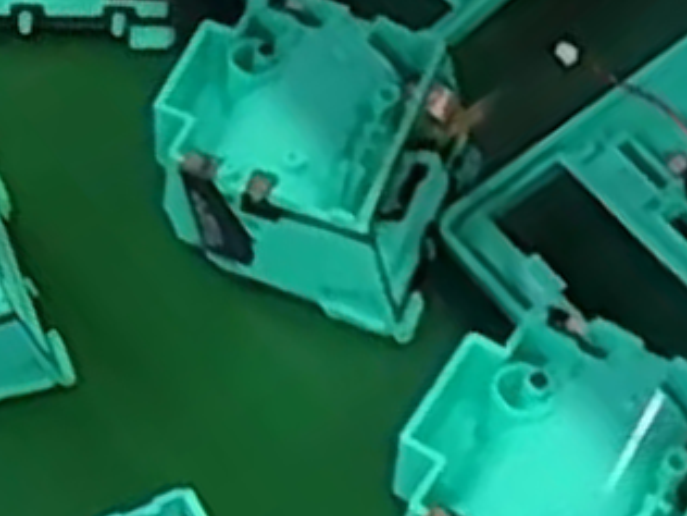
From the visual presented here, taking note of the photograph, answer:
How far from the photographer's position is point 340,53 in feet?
1.507

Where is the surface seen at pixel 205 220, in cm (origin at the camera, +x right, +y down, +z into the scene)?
(-3.6, -1.0, 43.4)

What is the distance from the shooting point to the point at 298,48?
0.462 m

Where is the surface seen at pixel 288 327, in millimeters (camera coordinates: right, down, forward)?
(-15, 19, 454)

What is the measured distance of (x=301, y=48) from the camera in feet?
1.514

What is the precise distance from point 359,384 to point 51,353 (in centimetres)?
8.5

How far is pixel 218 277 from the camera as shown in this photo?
0.454m

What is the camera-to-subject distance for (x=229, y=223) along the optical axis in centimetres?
43.0

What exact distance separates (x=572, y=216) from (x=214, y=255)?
0.107 m

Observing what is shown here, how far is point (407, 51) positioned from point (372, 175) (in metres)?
0.048

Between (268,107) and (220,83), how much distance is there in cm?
1.7

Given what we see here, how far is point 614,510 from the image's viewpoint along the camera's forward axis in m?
0.376

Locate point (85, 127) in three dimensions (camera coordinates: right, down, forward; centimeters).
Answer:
(-7.7, -3.9, 50.1)

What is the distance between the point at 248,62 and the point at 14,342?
109 millimetres

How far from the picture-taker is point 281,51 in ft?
1.511

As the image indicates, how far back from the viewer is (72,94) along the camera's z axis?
1.653ft

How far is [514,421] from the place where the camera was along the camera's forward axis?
392 millimetres
